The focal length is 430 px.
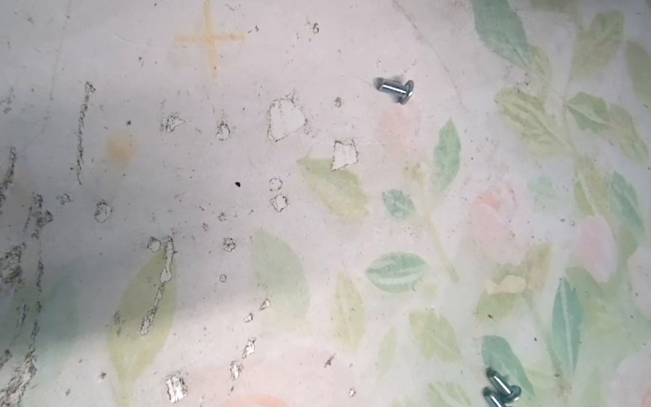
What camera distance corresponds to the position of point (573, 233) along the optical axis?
302 mm

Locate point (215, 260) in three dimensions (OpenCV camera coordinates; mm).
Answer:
(-51, 25, 192)

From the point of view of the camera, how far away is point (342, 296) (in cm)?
22.3

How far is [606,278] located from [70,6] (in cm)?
33.6

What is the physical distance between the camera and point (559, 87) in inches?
11.86

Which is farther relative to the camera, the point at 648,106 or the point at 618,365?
the point at 648,106

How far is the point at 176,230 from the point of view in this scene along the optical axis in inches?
7.22

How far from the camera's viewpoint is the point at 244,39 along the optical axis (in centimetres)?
20.3

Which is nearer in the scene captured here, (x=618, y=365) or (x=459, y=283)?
(x=459, y=283)

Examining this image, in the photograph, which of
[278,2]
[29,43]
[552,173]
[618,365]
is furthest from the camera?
[618,365]

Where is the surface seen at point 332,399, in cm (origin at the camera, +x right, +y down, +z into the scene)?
(0.1, 9.1, 21.8)

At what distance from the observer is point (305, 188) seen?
0.21 metres

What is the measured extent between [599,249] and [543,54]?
118 mm

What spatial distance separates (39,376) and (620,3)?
0.39 m

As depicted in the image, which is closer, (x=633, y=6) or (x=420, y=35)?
(x=420, y=35)

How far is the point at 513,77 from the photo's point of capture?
283mm

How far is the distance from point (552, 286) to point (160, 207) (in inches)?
9.26

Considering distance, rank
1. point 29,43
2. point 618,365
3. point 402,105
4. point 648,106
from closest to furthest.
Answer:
point 29,43 < point 402,105 < point 618,365 < point 648,106

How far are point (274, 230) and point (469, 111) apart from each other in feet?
0.43

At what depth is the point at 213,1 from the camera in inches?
7.73

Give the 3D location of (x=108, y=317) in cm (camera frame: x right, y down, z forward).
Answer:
(-9.2, 4.5, 16.8)

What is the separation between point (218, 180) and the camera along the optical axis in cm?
19.4

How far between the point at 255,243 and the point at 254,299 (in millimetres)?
24
